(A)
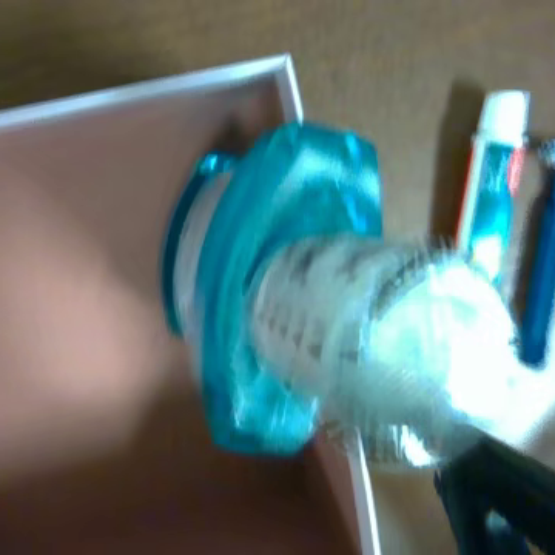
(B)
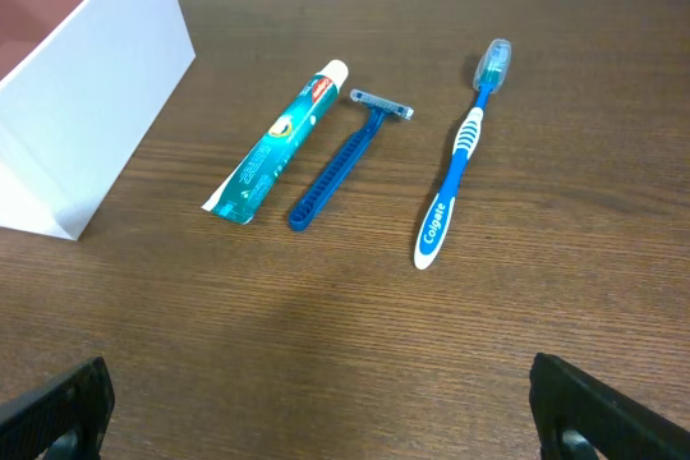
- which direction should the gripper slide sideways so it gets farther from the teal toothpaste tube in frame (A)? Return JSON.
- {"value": "left"}
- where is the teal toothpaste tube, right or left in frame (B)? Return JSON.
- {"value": "left"}
